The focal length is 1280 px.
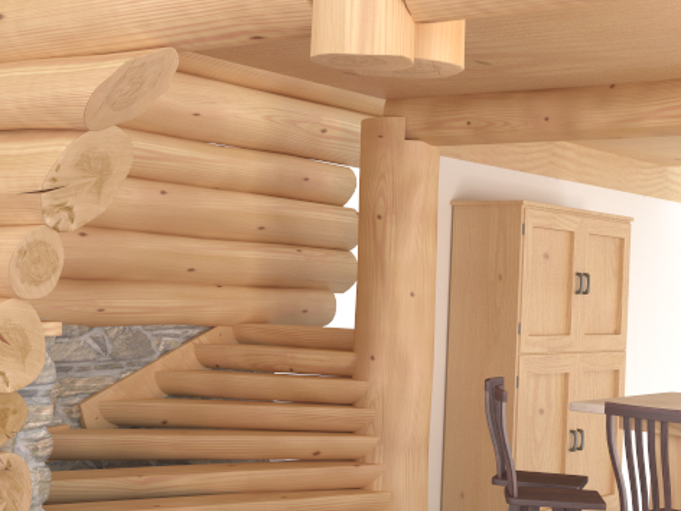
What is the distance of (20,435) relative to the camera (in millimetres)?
6353

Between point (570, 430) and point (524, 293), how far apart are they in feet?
4.21

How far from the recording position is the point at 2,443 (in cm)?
615

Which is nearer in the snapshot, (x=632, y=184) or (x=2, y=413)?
(x=2, y=413)

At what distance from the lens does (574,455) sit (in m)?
9.72

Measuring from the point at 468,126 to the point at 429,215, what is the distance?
718 mm

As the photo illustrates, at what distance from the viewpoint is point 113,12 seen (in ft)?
18.3

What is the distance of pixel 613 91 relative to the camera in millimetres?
7805

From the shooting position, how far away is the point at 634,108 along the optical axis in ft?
25.2

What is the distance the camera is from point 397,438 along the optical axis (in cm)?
863

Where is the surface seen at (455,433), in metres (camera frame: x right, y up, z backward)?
(0.83, -1.29, -9.28)

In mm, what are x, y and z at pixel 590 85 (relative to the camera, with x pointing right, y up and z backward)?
(1535, 1039, -7911)

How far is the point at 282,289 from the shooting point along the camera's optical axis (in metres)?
9.81

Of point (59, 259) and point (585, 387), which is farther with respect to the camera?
point (585, 387)

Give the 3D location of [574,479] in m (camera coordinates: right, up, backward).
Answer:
(1.13, -1.08, -6.19)

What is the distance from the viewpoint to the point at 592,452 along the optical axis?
1006 cm

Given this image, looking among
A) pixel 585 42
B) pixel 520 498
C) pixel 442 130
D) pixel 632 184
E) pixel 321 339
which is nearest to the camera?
pixel 520 498

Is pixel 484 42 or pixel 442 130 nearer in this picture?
pixel 484 42

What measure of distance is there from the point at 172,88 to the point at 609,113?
293 centimetres

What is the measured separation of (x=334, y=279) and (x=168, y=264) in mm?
1897

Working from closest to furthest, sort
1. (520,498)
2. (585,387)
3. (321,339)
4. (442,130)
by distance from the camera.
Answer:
(520,498) < (442,130) < (321,339) < (585,387)

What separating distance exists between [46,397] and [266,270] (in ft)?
10.7

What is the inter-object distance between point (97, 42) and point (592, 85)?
3.42m
